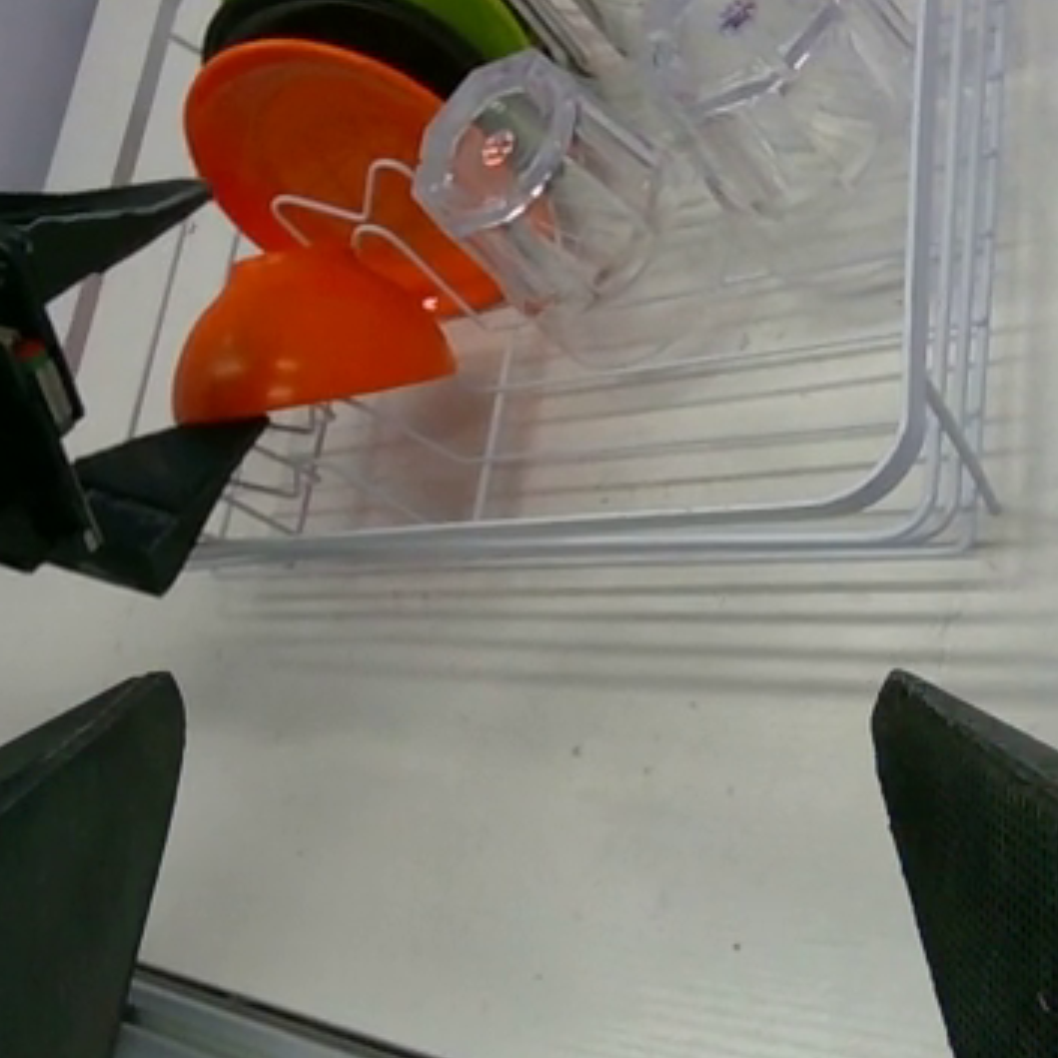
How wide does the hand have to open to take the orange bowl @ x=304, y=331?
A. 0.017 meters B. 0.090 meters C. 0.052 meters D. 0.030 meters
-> B.
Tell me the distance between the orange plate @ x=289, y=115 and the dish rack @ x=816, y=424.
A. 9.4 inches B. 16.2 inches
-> A.
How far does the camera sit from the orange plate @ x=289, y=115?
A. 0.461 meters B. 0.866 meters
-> A.
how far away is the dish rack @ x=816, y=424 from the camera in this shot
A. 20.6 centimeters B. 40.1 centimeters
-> B.
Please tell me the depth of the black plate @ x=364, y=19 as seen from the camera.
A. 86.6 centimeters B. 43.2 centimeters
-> B.
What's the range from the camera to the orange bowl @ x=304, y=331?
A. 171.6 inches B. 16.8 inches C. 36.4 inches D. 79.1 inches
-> B.
